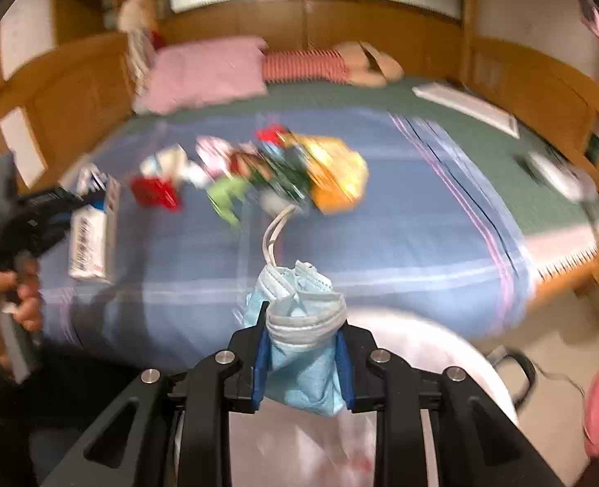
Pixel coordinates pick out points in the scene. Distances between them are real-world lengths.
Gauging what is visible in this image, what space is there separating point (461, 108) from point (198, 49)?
1202mm

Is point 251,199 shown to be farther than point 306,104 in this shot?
No

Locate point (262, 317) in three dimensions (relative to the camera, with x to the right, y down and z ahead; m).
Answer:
(-0.015, 0.030, 0.101)

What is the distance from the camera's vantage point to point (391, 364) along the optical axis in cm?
6.9

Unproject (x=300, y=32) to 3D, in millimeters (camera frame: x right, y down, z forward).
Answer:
(1, -1210, 1075)

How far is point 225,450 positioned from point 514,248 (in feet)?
1.51

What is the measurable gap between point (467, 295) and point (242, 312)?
290 millimetres

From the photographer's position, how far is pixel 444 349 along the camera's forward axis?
0.578 feet

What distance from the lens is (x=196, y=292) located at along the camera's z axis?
0.949ft

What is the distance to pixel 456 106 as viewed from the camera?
0.82 m

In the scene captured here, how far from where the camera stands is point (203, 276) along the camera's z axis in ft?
1.00

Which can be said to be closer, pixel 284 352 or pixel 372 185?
pixel 284 352

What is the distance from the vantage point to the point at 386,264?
1.007ft

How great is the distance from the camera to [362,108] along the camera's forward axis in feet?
2.34

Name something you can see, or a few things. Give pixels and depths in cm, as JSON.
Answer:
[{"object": "crumpled blue face mask", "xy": [302, 360], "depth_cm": 9.3}, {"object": "trash bin", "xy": [451, 348], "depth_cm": 17.2}, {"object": "bed", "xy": [389, 233], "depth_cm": 34.1}]

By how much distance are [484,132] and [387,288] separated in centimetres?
78.6

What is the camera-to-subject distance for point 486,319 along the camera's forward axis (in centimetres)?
28.3

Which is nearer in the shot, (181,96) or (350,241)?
(350,241)
